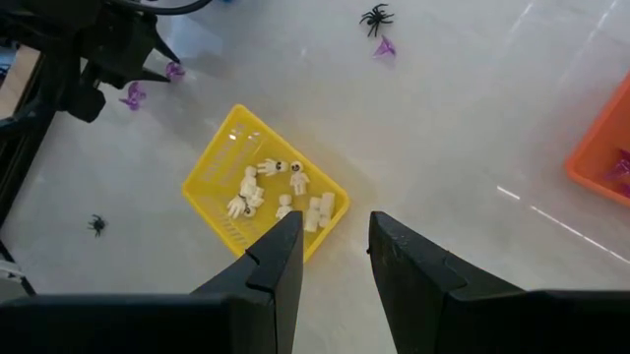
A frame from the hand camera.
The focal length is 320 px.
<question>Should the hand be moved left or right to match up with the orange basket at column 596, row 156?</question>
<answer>Right</answer>
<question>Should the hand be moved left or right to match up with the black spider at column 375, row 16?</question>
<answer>Right</answer>
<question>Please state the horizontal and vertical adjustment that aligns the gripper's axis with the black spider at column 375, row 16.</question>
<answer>Right 5.1 cm, then up 9.4 cm</answer>
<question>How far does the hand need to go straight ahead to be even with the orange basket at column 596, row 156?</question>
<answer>12.9 cm</answer>
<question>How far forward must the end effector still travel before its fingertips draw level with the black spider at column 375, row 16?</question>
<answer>26.4 cm</answer>
